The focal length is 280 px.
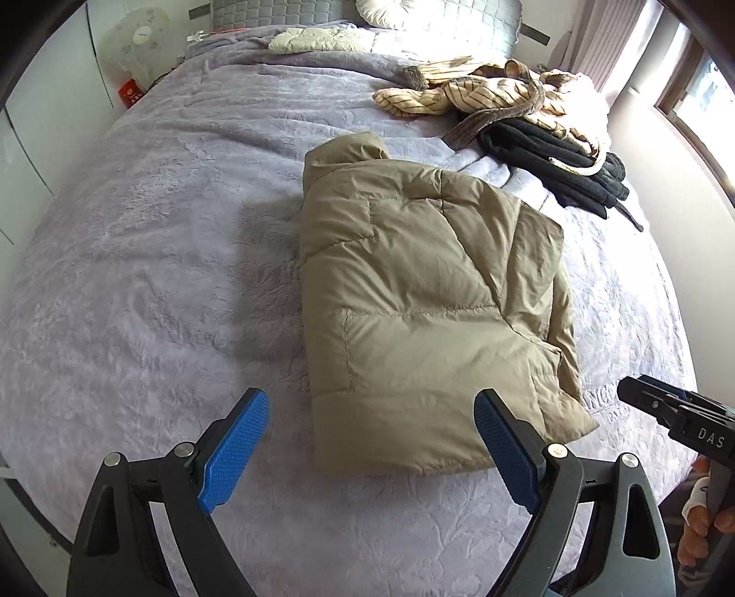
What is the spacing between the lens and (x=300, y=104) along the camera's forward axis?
53.6 centimetres

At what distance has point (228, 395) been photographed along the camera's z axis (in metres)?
0.27

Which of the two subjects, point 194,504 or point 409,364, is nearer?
point 194,504

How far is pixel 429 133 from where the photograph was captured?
0.49 metres

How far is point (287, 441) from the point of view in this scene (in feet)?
0.84

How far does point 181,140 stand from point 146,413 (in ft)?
2.01

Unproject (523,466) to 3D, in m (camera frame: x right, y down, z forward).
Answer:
(0.047, 0.047, 0.067)

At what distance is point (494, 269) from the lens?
9.23 inches

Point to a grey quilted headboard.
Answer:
(293, 9)

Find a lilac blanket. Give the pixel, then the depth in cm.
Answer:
[152, 256], 32.7 cm

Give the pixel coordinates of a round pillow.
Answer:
[390, 7]

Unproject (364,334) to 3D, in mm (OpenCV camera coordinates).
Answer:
(-4, 17, 217)

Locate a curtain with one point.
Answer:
(611, 42)

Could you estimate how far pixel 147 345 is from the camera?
10.88 inches

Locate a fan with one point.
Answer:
[138,39]

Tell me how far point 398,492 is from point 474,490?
0.08m

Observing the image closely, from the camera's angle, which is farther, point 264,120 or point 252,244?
point 264,120

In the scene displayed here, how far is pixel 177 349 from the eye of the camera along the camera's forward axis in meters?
0.28

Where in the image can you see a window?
[698,87]

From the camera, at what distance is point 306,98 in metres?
0.56

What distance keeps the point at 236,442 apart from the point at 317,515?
20.9cm

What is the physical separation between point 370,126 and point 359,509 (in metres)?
0.62

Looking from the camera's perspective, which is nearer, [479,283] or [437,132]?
[479,283]
